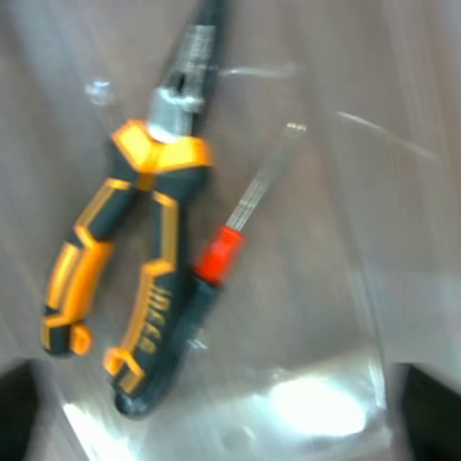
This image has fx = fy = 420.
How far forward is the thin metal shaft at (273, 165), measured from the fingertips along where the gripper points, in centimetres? 9.8 centimetres
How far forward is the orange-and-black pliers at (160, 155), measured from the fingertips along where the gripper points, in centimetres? 8.2 centimetres
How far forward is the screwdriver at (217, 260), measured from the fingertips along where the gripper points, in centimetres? 8.9 centimetres
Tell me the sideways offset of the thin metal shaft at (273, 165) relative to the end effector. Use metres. 0.022 metres to the right
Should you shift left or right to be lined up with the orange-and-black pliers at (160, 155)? left
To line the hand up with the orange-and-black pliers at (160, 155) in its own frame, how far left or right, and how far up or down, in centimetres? 2.3 centimetres to the left, 3.1 centimetres up
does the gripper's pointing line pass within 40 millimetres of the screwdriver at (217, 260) yes
